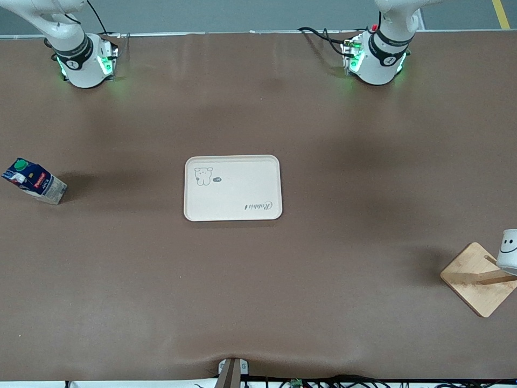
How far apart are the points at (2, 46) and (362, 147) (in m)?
1.389
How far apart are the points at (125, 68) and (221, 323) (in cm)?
95.8
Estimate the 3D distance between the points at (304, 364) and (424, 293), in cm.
40.1
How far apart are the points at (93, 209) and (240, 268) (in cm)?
49.8
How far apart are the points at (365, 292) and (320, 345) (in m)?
0.199
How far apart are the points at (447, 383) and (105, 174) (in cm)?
115.6
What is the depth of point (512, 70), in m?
1.282
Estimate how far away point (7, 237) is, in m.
1.095
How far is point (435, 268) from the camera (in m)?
1.035
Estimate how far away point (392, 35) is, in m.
1.068
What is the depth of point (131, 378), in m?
0.950
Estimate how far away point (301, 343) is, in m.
0.971
